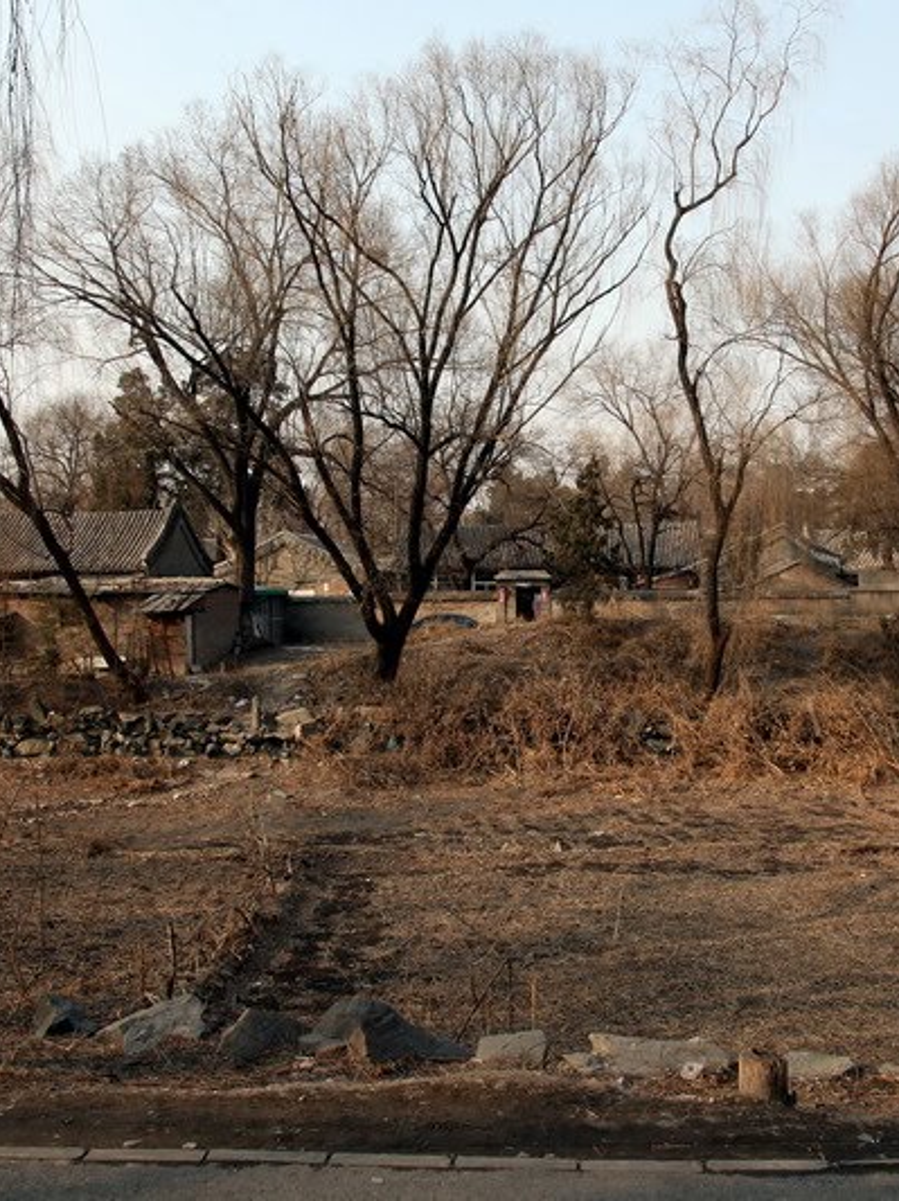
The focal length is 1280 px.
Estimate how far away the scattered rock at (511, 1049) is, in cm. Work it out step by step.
Edge pixels: (474, 1049), (549, 1049)
Physical size ≈ 33.1 cm
Size in the image = 549 - 474 = 75 px
Distance from the camera = focal length × physical size / size in the image = 1280 × 33.1 / 75 = 564.9 cm
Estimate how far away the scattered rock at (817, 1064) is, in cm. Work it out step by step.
Edge pixels: (787, 1066), (859, 1068)
Physical size ≈ 32.0 cm
Size in the image = √((859 - 787)² + (1068 - 1066)²) = 72 px
Distance from the camera = focal length × physical size / size in the image = 1280 × 32.0 / 72 = 568.9 cm
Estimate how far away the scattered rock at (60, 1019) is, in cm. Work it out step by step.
Edge pixels: (31, 1027), (96, 1023)
Physical size ≈ 32.4 cm
Size in the image = √((96 - 31)² + (1027 - 1023)²) = 65 px
Distance from the camera = focal length × physical size / size in the image = 1280 × 32.4 / 65 = 638.0 cm
